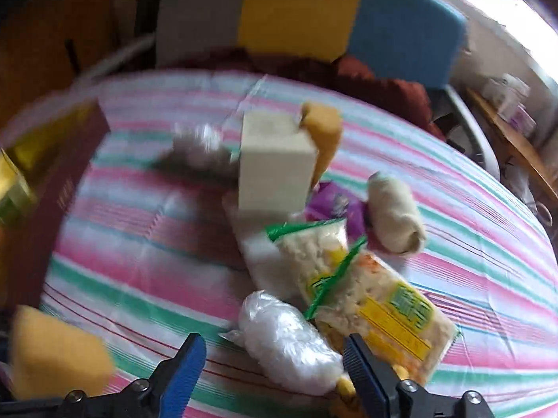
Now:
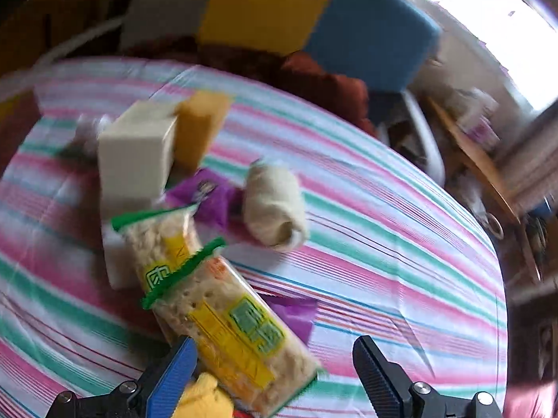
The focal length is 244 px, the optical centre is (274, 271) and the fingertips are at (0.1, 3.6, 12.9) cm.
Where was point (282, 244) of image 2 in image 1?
[409, 251]
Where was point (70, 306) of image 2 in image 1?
[209, 326]
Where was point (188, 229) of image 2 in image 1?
[345, 242]
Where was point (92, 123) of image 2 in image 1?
[196, 135]
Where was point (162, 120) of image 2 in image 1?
[296, 134]
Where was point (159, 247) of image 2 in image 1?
[321, 259]
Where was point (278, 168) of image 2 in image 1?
[397, 181]
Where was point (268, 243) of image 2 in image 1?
[396, 250]
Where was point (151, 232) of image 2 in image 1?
[312, 243]
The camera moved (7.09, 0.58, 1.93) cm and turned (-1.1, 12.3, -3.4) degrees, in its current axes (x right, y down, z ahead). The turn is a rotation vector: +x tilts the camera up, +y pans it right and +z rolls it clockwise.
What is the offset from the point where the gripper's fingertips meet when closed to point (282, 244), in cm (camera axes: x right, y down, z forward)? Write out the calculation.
In image 1: (409, 251)
Lens distortion: too large to triangulate
Depth: about 19.4 cm
Right of the camera = (x - centre x) * depth / focal length = (282 - 274) * 19.4 / 244 = 0.6 cm
Down from the camera = (y - centre y) * depth / focal length = (244 - 271) * 19.4 / 244 = -2.1 cm
From the fingertips = (right, down, depth) - fingertips = (0.6, -2.1, 19.4) - (0.1, 3.6, 12.9) = (0.5, -5.7, 6.5) cm
Between the fingers? no
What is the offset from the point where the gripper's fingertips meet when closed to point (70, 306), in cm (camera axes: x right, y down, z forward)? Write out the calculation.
In image 1: (209, 326)
Lens distortion: too large to triangulate
Depth: about 13.5 cm
Right of the camera: about -15.5 cm
Down from the camera: about 2.7 cm
From the fingertips = (right, down, depth) - fingertips = (-15.5, 2.7, 13.5) - (0.1, 3.6, 12.9) = (-15.6, -0.9, 0.6) cm
Between the fingers? no
